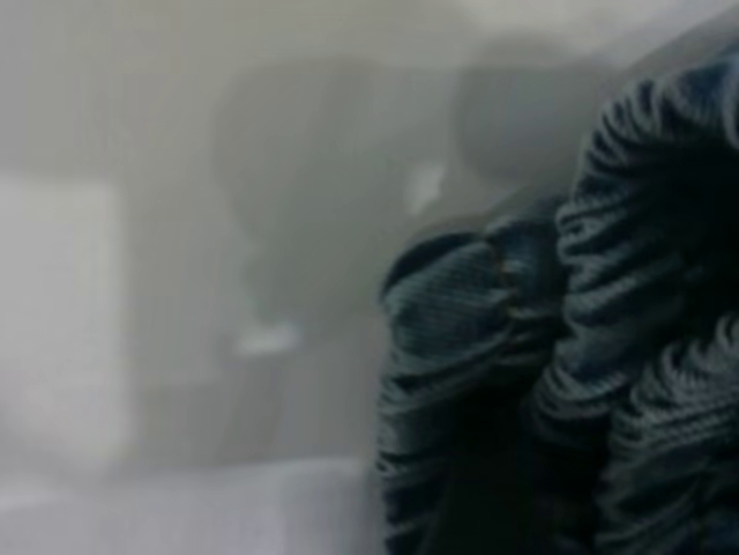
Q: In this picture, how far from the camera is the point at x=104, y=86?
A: about 3.6 in
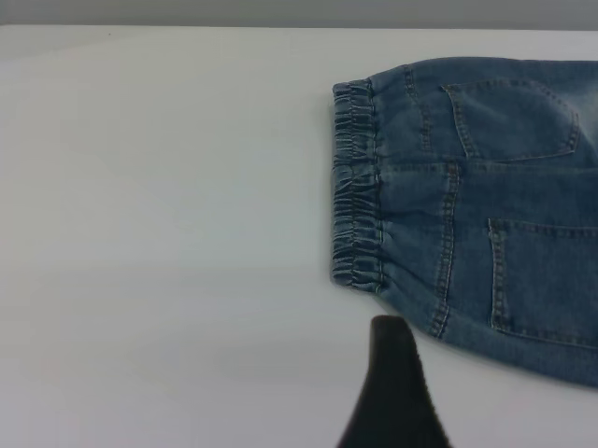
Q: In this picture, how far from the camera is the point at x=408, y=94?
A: about 24.2 in
